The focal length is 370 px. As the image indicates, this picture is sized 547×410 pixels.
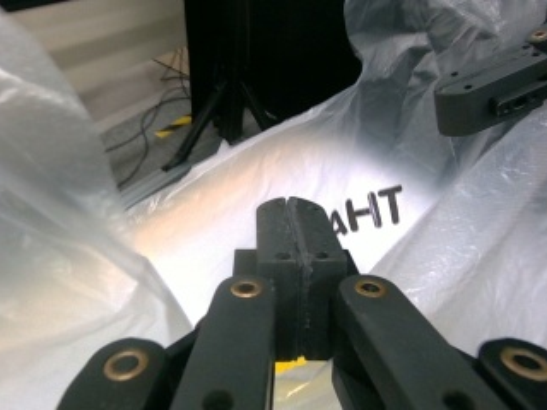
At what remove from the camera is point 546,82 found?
14.6 centimetres

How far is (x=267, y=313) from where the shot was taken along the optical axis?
0.211 ft

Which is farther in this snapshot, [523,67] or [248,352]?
[523,67]

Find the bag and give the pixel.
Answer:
(0,257)

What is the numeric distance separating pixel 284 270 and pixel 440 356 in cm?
3.3

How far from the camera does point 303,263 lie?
0.263ft

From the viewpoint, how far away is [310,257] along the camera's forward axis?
0.080 metres

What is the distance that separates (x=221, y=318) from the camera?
0.207 feet

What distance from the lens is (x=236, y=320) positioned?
0.206 ft

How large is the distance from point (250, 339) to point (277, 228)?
0.041 m

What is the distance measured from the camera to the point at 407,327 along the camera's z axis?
0.203 feet

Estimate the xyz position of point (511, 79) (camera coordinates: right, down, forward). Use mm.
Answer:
(92, -49, 149)

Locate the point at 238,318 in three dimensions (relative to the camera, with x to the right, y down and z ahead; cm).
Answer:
(-0.6, 1.9, 6.3)

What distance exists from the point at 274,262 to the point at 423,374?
36mm

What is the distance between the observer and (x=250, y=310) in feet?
0.214

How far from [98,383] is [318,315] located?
0.046 meters

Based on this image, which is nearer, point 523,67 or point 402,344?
point 402,344
